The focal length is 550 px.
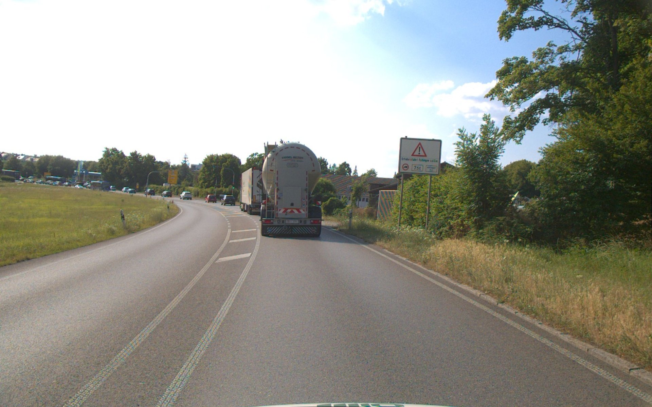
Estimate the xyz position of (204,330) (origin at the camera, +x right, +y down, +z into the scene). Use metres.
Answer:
(-1.50, 1.47, 6.50)

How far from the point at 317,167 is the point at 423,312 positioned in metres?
15.6

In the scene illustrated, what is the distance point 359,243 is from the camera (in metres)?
19.8

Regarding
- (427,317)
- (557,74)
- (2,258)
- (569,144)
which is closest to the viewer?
(427,317)

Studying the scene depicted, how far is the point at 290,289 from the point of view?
31.7 ft

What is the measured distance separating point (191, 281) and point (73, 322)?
3455mm

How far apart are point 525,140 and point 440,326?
799 inches

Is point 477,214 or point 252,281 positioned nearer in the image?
point 252,281

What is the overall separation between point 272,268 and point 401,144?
9.27 metres

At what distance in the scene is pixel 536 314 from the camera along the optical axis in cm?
735

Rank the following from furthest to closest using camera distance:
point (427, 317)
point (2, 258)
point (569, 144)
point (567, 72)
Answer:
1. point (567, 72)
2. point (569, 144)
3. point (2, 258)
4. point (427, 317)

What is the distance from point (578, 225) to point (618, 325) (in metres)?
12.8

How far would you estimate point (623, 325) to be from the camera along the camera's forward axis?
582 cm

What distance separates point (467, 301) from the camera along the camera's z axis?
853 centimetres

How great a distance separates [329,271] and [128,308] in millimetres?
5142

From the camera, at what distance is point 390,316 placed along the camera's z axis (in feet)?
24.1

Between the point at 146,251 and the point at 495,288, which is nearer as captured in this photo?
the point at 495,288

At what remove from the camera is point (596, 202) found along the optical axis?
1696 cm

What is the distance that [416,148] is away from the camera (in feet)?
65.7

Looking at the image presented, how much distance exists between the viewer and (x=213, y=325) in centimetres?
670

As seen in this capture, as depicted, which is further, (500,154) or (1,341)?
(500,154)

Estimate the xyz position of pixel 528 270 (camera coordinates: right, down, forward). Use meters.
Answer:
(3.42, 1.17, 9.51)

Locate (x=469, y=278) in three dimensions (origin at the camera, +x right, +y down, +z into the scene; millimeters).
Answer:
(2596, 1412, 10285)
